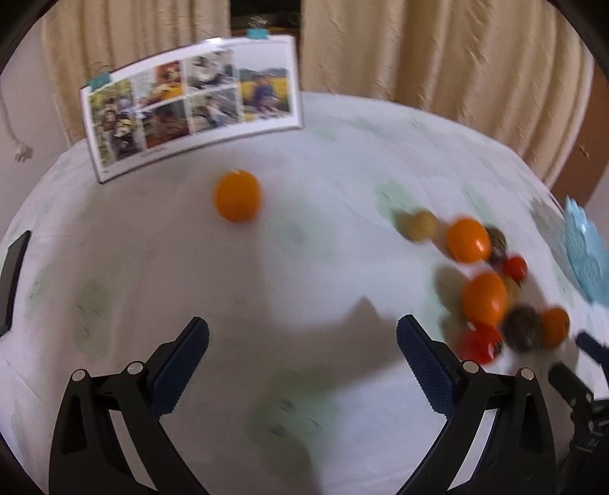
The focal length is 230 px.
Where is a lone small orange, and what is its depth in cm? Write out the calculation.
Position in the image: (237, 195)
Edges: (212, 196), (262, 196)
Size in pixels = 262 − 212 = 50 px
Real size ≈ 3.8 cm
Depth = focal length × real size ÷ size in pixels = 230 × 3.8 ÷ 50 = 17.5 cm
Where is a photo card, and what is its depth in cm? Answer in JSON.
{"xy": [190, 114], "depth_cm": 23.1}
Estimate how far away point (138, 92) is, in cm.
18.3
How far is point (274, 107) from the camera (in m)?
0.268
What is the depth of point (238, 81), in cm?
23.0
